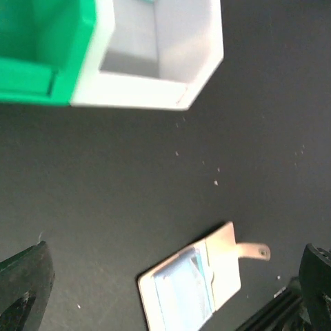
how much do i slide the jaws over and up or down so they're lined up on the card holder at 192,282
Tell me briefly.
You'd go 1.7 cm right and 18.7 cm down.
how far ahead along the gripper direction is the card holder at 192,282
Tell me briefly.
Looks like 15.5 cm.
